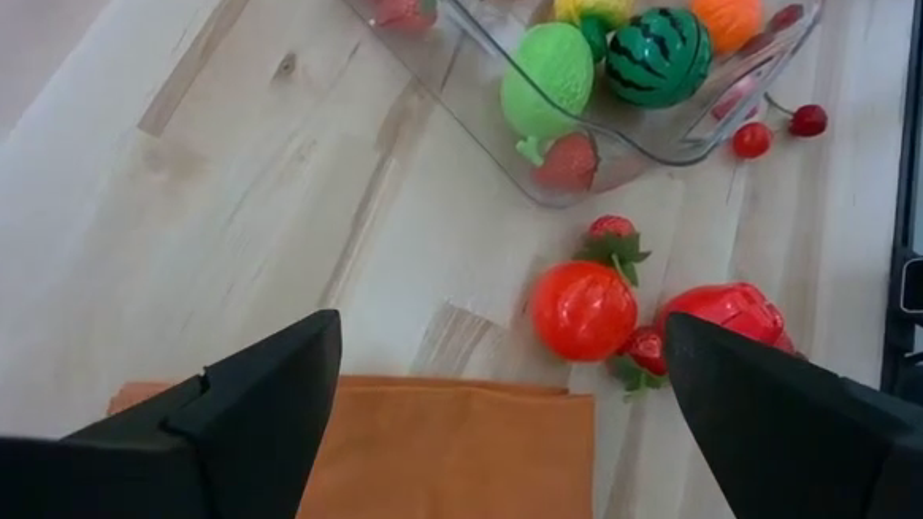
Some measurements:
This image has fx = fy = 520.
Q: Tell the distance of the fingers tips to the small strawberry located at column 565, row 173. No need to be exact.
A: about 20cm
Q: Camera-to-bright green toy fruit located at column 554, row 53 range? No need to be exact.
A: about 28cm
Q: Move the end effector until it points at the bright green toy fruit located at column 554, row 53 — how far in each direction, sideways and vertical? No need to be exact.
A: right 4cm / up 6cm
